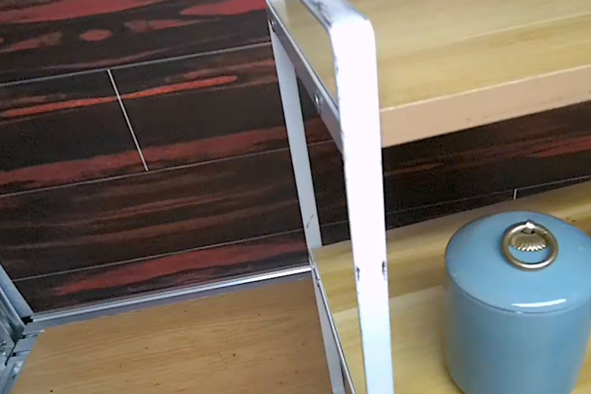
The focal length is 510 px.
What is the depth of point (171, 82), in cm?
51.9
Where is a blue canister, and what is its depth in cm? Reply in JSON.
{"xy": [523, 264], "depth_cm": 22.9}
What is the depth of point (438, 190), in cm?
64.7
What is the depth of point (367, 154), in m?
0.16
